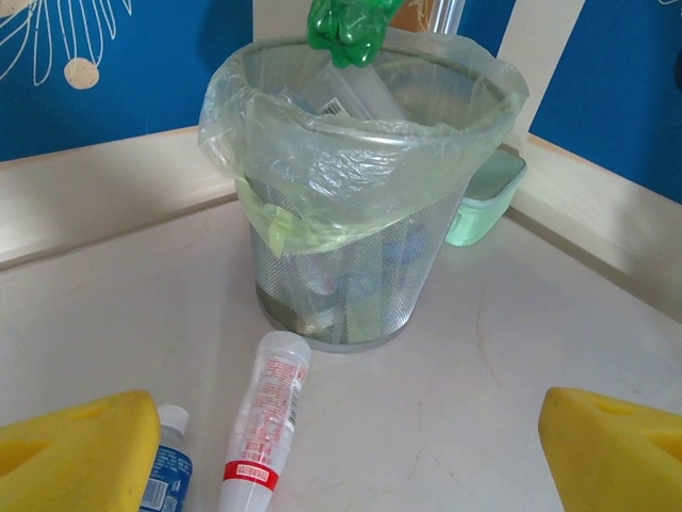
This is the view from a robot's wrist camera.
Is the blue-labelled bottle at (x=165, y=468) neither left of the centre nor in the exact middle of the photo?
no
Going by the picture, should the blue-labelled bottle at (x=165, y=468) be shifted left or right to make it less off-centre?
right
